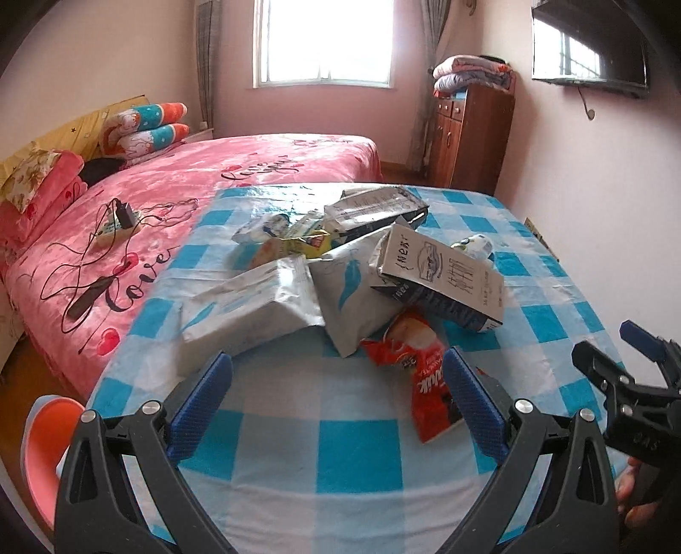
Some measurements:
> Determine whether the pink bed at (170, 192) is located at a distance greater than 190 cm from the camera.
No
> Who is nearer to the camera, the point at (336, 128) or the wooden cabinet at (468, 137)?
wooden cabinet at (468, 137)
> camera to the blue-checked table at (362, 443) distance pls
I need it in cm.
15.2
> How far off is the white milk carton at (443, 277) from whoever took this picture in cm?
21.1
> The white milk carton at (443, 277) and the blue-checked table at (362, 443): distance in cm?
14.8
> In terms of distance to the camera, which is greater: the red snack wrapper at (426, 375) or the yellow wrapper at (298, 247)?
yellow wrapper
